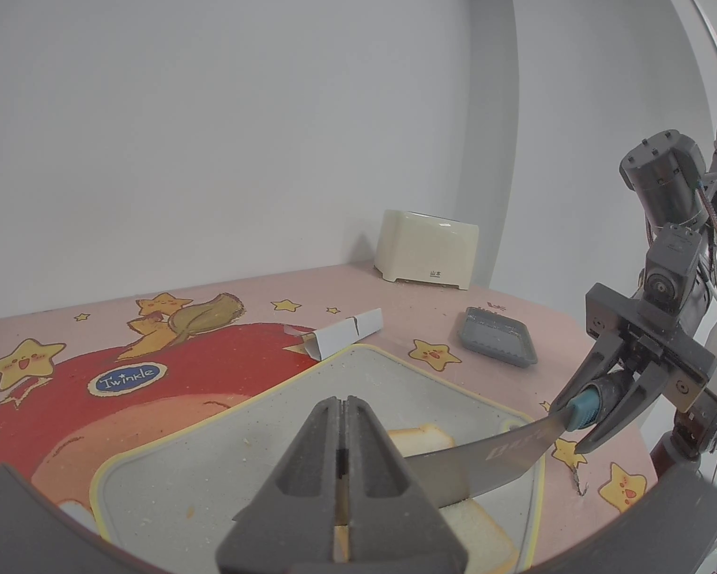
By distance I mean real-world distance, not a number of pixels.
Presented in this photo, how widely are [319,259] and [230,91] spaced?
38.3cm

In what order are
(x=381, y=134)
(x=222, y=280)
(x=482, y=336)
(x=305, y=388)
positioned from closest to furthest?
(x=305, y=388)
(x=482, y=336)
(x=222, y=280)
(x=381, y=134)

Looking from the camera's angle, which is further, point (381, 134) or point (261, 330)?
point (381, 134)

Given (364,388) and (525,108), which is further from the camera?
(525,108)

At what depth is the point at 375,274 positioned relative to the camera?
1.924 feet

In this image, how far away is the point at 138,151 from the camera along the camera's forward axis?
0.206 metres

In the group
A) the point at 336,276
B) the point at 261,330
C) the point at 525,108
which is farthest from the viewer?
the point at 525,108

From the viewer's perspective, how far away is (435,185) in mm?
955

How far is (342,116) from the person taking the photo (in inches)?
18.76

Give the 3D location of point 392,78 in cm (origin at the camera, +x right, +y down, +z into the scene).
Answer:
(11.2, -59.4, 56.4)

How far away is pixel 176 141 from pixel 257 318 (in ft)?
0.878

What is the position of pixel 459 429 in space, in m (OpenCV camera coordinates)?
(0.079, 0.108, 0.166)

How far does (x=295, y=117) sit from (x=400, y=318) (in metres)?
0.403

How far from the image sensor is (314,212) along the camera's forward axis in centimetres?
50.4

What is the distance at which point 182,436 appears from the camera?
112mm

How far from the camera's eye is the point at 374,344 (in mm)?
277

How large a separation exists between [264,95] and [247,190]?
169mm

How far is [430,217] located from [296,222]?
11.64 inches

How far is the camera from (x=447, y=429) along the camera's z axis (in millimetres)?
165

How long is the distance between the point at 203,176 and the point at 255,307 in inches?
8.18

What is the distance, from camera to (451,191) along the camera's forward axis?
1110mm

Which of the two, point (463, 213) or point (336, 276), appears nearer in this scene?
point (336, 276)

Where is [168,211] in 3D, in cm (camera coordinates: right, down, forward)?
(-25.8, -10.2, 26.6)
